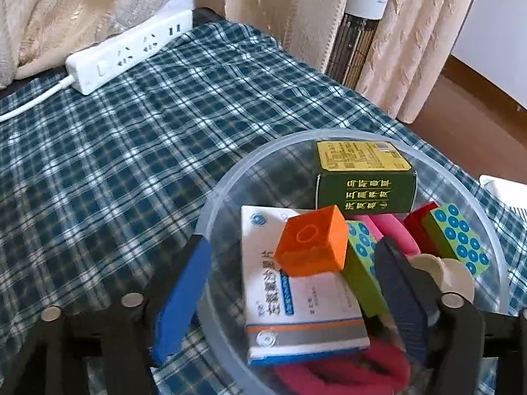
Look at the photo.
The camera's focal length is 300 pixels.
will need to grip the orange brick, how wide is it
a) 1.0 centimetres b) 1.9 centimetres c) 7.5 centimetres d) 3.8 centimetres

d

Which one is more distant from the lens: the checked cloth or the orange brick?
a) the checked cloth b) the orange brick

a

